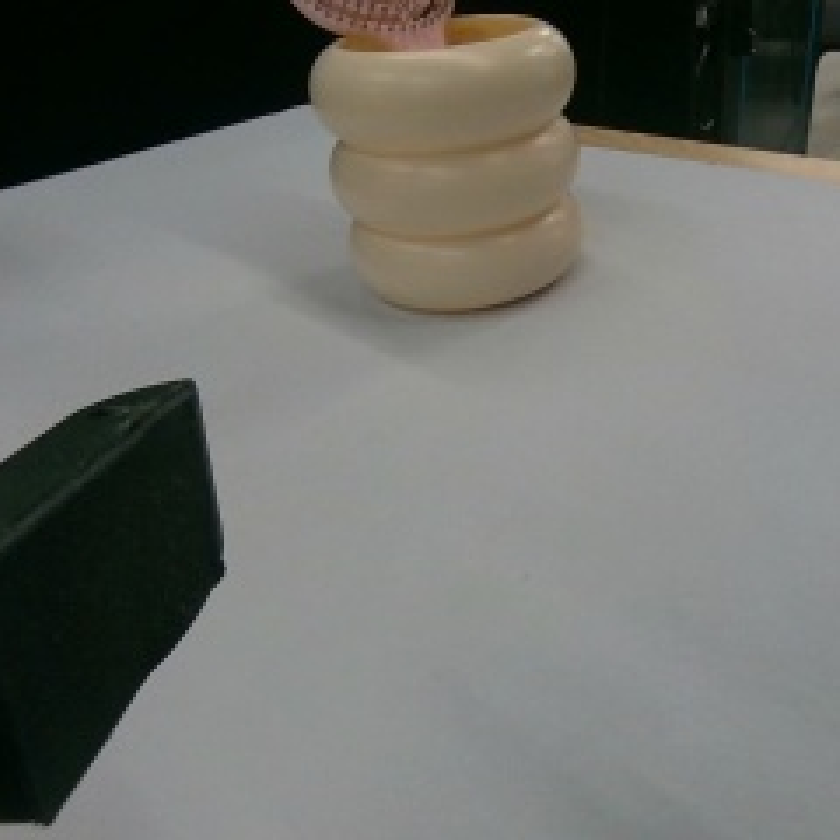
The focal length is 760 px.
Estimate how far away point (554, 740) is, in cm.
15.5
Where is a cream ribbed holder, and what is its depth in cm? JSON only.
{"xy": [446, 159], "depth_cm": 27.8}
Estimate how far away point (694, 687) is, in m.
0.161
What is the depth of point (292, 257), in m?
0.379
